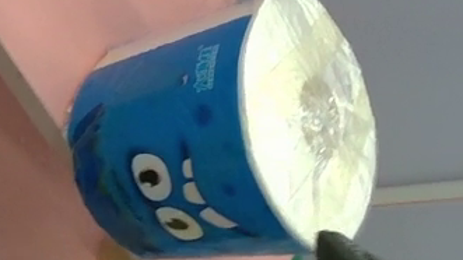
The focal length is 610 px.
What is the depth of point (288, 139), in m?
0.232
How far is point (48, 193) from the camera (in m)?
0.472
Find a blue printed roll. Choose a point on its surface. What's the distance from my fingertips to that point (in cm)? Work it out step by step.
Where the fingertips would meet: pixel (152, 241), depth: about 14.8 cm
Blue printed roll: pixel (221, 130), depth: about 22.2 cm
Forward = object depth - fingertip depth = 22.2 - 14.8 = 7.4 cm
Right of the fingertips: about 2.2 cm
Down from the fingertips: about -2.8 cm
Straight-line distance = sqrt(forward^2 + right^2 + down^2) = sqrt(7.4^2 + 2.2^2 + (-2.8)^2) = 8.2 cm
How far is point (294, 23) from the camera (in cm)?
24.6
